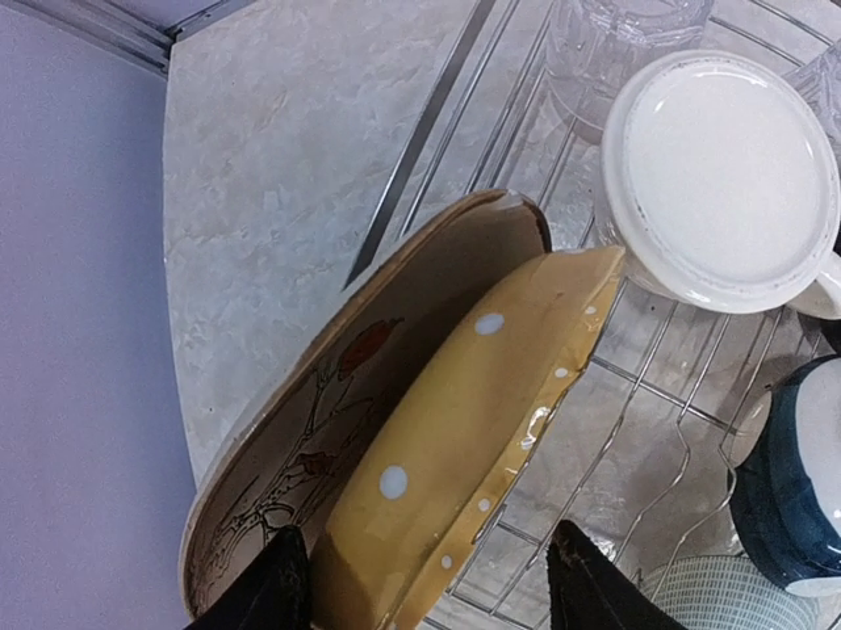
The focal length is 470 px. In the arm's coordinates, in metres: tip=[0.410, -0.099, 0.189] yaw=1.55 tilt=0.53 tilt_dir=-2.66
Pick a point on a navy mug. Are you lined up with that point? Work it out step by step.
Navy mug: at (786, 495)
Going straight down, the gripper lands at: (427, 545)
Error right in the picture ~ 0.122 m
Error up in the picture ~ -0.021 m (measured parallel to the ground, though from here the point appears above the landing spot)
Picture right, in the arm's axes = (cos(yaw), sin(yaw)) = (cos(1.55), sin(1.55)) = (0.021, 1.000)
Picture up, in the arm's axes = (-sin(yaw), cos(yaw)) = (-1.000, 0.021)
Move = error right * picture right + error up * picture up = 0.122 * (0.021, 1.000) + (-0.021) * (-1.000, 0.021) = (0.024, 0.122) m
Target = tip + move = (0.410, -0.099) + (0.024, 0.122) = (0.434, 0.023) m
Distance to move = sqrt(0.024**2 + 0.122**2) = 0.124 m
Lined up (within 0.02 m)? 0.124 >= 0.02, so no
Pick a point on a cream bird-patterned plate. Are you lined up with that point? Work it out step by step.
Cream bird-patterned plate: at (284, 465)
Going straight down, the gripper lands at: (427, 545)
Error right in the picture ~ -0.050 m
Error up in the picture ~ 0.007 m
Picture right, in the arm's axes = (cos(yaw), sin(yaw)) = (cos(1.55), sin(1.55)) = (0.021, 1.000)
Picture up, in the arm's axes = (-sin(yaw), cos(yaw)) = (-1.000, 0.021)
Move = error right * picture right + error up * picture up = -0.050 * (0.021, 1.000) + 0.007 * (-1.000, 0.021) = (-0.008, -0.050) m
Target = tip + move = (0.410, -0.099) + (-0.008, -0.050) = (0.402, -0.149) m
Distance to move = sqrt((-0.008)**2 + (-0.050)**2) = 0.051 m
Lined up (within 0.02 m)? 0.051 >= 0.02, so no
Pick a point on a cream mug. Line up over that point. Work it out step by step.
Cream mug: at (719, 196)
Going straight down, the gripper lands at: (427, 545)
Error right in the picture ~ 0.087 m
Error up in the picture ~ 0.090 m
Picture right, in the arm's axes = (cos(yaw), sin(yaw)) = (cos(1.55), sin(1.55)) = (0.021, 1.000)
Picture up, in the arm's axes = (-sin(yaw), cos(yaw)) = (-1.000, 0.021)
Move = error right * picture right + error up * picture up = 0.087 * (0.021, 1.000) + 0.090 * (-1.000, 0.021) = (-0.088, 0.089) m
Target = tip + move = (0.410, -0.099) + (-0.088, 0.089) = (0.322, -0.010) m
Distance to move = sqrt((-0.088)**2 + 0.089**2) = 0.125 m
Lined up before the move (within 0.02 m)? 0.125 >= 0.02, so no
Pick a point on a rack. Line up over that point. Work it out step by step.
Rack: at (632, 462)
Going straight down, the gripper lands at: (427, 545)
Error right in the picture ~ 0.075 m
Error up in the picture ~ -0.037 m (measured parallel to the ground, though from here the point appears above the landing spot)
Picture right, in the arm's axes = (cos(yaw), sin(yaw)) = (cos(1.55), sin(1.55)) = (0.021, 1.000)
Picture up, in the arm's axes = (-sin(yaw), cos(yaw)) = (-1.000, 0.021)
Move = error right * picture right + error up * picture up = 0.075 * (0.021, 1.000) + (-0.037) * (-1.000, 0.021) = (0.039, 0.074) m
Target = tip + move = (0.410, -0.099) + (0.039, 0.074) = (0.449, -0.025) m
Distance to move = sqrt(0.039**2 + 0.074**2) = 0.084 m
Lined up before the move (within 0.02 m)? 0.084 >= 0.02, so no
